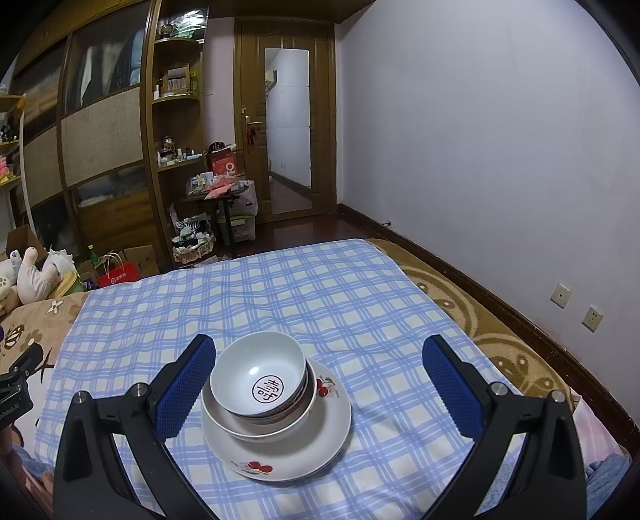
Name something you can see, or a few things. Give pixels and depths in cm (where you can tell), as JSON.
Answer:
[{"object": "soft checked cloth", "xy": [280, 296], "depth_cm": 50.9}, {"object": "wooden cabinet", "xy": [104, 132]}, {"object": "wider bowl", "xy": [230, 422], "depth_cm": 22.0}, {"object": "cherry-patterned plate", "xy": [304, 448], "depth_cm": 23.1}, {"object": "door", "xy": [288, 120], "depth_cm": 192.4}, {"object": "small bowl", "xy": [258, 378], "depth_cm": 28.3}]

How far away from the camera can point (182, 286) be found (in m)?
0.551

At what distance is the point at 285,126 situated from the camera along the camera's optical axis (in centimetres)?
194.4

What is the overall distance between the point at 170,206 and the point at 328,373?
1.584m

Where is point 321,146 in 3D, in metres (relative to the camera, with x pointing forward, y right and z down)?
(2.092, 0.020, -1.095)

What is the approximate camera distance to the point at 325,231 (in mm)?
2079

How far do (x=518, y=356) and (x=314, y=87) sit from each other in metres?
2.329

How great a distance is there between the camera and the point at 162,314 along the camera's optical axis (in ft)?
1.505

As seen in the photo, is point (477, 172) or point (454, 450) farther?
point (477, 172)

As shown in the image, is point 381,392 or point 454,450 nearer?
point 454,450

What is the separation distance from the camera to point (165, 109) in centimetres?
113.0

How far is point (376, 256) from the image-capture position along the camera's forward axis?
2.110 feet

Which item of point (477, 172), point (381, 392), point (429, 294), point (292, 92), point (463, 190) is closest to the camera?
point (381, 392)

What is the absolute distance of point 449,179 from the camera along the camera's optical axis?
116.7 centimetres

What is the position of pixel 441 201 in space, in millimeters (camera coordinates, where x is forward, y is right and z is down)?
(1268, 705, -369)

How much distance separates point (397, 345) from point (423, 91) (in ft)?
4.783

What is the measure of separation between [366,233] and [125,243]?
6.088 feet

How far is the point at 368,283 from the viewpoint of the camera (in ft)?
1.732
